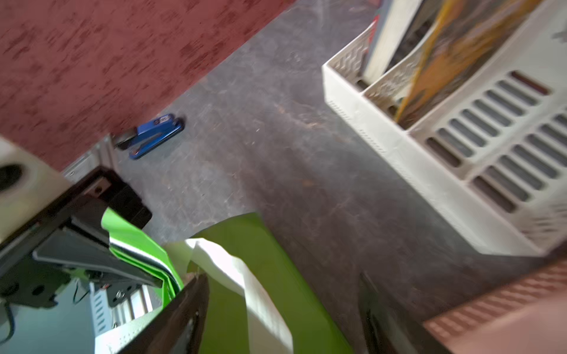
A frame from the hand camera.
The depth at the surface at (317, 115) is 0.40 metres.
Relative to the surface at (374, 286), the surface at (174, 46) is further back by 0.42 metres.
The extra depth of the surface at (209, 46) over the surface at (183, 312) is 0.46 metres.
The Euclidean distance from the surface at (174, 46) to the surface at (183, 312) measures 0.58 metres.
The distance between the lens and the surface at (364, 242) is 0.31 metres.
The real-world distance between the surface at (317, 115) and the surface at (387, 182) is approximately 0.17 metres.
The surface at (387, 182) sits 0.33 metres from the camera.
